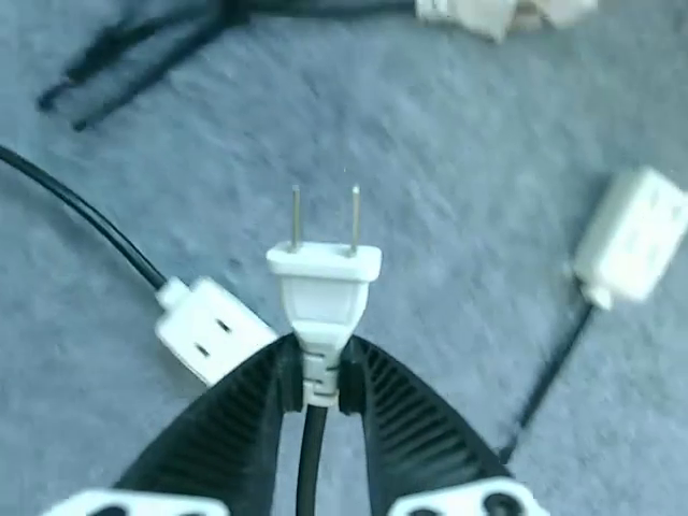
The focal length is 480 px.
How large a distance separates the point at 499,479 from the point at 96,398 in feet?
0.575

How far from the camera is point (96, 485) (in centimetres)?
19.8

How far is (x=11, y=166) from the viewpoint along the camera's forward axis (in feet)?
0.622

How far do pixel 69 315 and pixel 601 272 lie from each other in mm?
216

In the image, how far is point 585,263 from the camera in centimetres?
20.7

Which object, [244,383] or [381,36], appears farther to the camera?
[381,36]

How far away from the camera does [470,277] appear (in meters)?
0.213

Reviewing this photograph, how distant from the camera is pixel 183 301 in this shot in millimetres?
184

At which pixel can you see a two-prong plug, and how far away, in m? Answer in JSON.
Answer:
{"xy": [321, 284], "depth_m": 0.105}

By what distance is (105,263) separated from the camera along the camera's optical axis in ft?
0.642

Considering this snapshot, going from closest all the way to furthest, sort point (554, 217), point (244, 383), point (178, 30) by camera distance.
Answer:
1. point (244, 383)
2. point (178, 30)
3. point (554, 217)

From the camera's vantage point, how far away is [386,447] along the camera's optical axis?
8.9 cm

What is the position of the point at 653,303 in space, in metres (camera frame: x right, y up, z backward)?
(0.136, -0.021, -0.224)

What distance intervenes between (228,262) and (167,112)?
65mm

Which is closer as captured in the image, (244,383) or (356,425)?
(244,383)

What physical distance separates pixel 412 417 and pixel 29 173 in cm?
17.3

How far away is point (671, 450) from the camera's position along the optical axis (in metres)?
0.228

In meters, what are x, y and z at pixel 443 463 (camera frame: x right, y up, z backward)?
(0.015, -0.036, -0.084)
